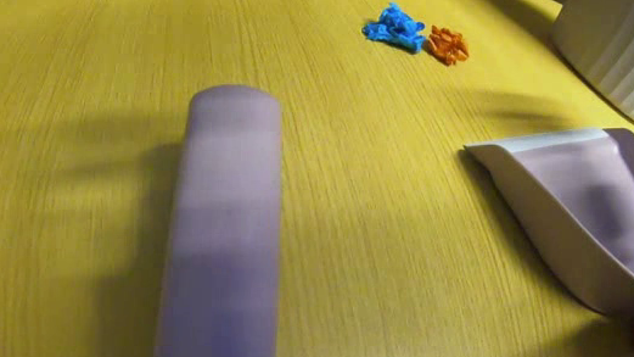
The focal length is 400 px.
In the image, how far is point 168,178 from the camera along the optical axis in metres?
0.18

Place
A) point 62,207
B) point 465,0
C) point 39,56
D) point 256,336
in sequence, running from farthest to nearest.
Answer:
point 465,0, point 39,56, point 62,207, point 256,336

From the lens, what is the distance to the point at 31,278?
0.446ft

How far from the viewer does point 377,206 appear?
19.6 cm

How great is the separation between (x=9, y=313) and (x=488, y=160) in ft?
0.90

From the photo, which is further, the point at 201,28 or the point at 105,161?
the point at 201,28

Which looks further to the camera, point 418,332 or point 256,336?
point 418,332

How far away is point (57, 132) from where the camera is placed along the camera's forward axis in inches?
7.33

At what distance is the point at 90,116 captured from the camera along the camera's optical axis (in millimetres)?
197

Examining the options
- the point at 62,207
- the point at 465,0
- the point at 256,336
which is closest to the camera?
the point at 256,336

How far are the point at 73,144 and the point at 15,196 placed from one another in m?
0.05

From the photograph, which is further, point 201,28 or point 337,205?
point 201,28

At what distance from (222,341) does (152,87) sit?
183mm

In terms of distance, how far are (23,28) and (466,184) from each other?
1.198ft

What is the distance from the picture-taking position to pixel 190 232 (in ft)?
0.38

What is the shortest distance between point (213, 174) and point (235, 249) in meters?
0.03

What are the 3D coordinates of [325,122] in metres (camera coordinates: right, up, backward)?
(0.006, 0.037, -0.224)

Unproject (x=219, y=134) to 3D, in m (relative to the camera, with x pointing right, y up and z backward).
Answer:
(-0.034, 0.019, -0.138)

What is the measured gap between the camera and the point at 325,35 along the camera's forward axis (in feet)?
0.92

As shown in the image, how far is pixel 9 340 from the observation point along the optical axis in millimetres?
116

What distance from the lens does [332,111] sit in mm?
230

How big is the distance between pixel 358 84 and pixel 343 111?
33mm

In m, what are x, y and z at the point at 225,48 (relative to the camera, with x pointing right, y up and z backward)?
(-0.057, 0.104, -0.252)
